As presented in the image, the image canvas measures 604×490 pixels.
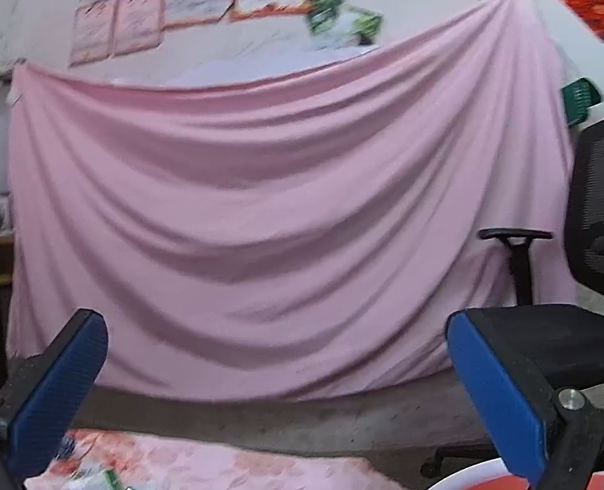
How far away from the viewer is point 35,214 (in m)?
1.093

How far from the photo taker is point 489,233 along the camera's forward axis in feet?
3.113

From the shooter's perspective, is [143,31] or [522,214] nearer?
[522,214]

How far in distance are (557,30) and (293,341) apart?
138.6 centimetres

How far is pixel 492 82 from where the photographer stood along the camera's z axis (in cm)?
103.6

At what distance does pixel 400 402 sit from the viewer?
1.140 m

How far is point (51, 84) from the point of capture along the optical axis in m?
1.103

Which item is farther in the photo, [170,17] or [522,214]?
[170,17]

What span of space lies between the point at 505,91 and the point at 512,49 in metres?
0.162

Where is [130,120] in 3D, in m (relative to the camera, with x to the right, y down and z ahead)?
(-0.529, -0.378, 1.098)

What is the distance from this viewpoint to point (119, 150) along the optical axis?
112.0 centimetres

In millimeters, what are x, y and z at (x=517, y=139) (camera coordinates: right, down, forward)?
(645, -294, 1020)

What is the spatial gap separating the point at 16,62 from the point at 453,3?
63.61 inches

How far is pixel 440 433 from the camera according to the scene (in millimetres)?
1132

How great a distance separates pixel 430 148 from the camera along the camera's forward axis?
1056mm

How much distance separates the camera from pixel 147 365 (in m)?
1.105

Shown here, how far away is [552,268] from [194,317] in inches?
40.92

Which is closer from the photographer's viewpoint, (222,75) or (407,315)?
(407,315)

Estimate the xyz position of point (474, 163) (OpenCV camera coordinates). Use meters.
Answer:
(0.499, -0.221, 1.043)

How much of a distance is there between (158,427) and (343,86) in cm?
127.4

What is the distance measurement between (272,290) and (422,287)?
0.414 metres
